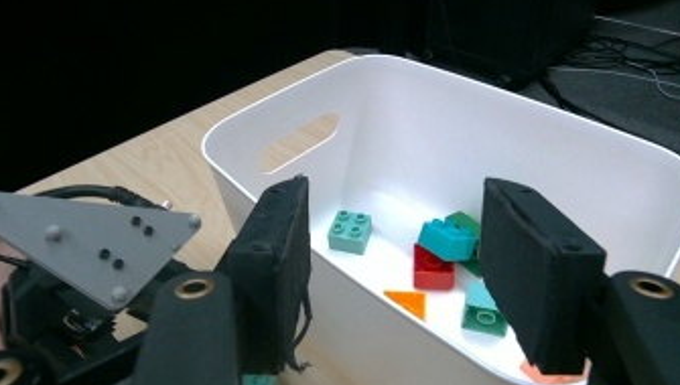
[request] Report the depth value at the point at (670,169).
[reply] 23.6 centimetres
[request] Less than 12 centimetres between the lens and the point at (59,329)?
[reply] No
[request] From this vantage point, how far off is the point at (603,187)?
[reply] 27.4 centimetres
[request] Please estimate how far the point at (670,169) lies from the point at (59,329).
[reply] 32.7 centimetres
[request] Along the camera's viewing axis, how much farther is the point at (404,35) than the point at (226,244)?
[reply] 136.3 centimetres
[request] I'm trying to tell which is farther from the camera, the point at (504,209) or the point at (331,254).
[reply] The point at (331,254)
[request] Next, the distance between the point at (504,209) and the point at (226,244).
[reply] 36.4 centimetres
